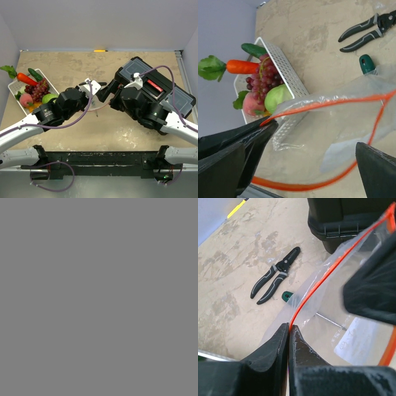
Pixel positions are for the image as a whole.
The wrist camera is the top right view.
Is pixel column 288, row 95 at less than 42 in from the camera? Yes.
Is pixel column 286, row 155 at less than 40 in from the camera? Yes.
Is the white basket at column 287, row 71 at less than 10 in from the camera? No.
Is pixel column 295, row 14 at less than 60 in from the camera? Yes.
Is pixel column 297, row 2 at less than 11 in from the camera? No.
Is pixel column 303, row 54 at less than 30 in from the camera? Yes.
